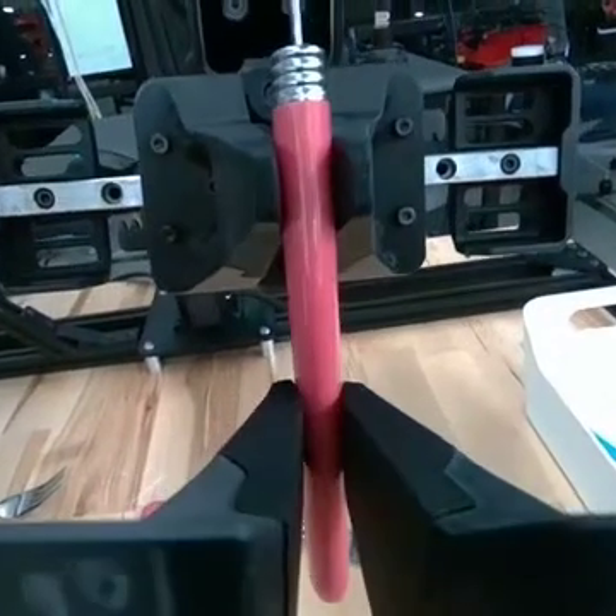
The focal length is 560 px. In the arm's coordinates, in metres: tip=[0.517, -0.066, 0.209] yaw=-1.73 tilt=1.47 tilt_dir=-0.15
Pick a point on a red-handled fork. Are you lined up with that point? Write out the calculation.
Red-handled fork: at (303, 257)
Where the gripper would land, going straight down: (327, 402)
Error right in the picture ~ -0.001 m
Error up in the picture ~ 0.002 m
Picture right, in the arm's axes = (cos(yaw), sin(yaw)) = (cos(-1.73), sin(-1.73)) = (-0.159, -0.987)
Picture up, in the arm's axes = (-sin(yaw), cos(yaw)) = (0.987, -0.159)
Move = error right * picture right + error up * picture up = -0.001 * (-0.159, -0.987) + 0.002 * (0.987, -0.159) = (0.002, 0.001) m
Target = tip + move = (0.517, -0.066) + (0.002, 0.001) = (0.519, -0.065) m
Length of the move = sqrt(0.002**2 + 0.001**2) = 0.002 m
Lined up (within 0.02 m)? 0.002 < 0.02, so yes
